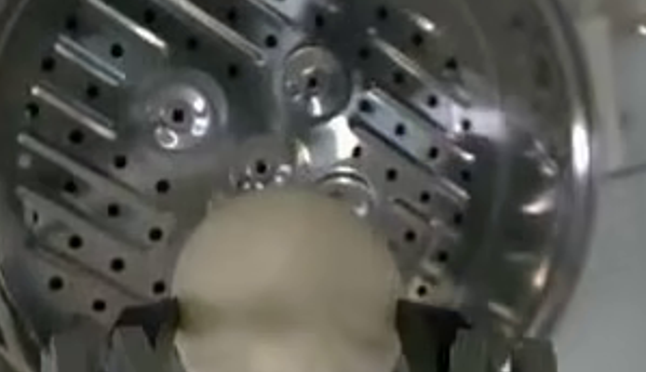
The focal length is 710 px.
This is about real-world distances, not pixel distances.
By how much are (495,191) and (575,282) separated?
0.068 metres

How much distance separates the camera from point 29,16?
30.2 cm

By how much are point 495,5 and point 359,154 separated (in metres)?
0.101

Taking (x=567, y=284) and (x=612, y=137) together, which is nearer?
(x=567, y=284)

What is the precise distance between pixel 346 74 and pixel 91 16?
0.132m

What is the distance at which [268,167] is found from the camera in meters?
0.364

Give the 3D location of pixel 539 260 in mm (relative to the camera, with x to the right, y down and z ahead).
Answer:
(106, 36, 364)

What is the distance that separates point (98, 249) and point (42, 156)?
54 mm

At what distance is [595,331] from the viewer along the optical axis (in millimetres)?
639

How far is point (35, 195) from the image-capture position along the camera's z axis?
0.327m

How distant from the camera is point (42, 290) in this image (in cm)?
33.3

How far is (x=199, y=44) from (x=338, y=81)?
0.245 feet

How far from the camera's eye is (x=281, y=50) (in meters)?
0.358

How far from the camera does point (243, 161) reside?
35.9cm

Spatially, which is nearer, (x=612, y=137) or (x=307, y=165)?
(x=307, y=165)

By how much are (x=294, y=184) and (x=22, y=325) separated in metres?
0.149

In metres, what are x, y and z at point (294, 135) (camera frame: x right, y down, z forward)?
(-0.015, -0.026, 0.366)

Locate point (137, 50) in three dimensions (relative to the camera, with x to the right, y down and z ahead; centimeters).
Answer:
(-9.0, -6.5, 33.3)

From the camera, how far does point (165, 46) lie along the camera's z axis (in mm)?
337

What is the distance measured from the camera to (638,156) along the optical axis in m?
0.615
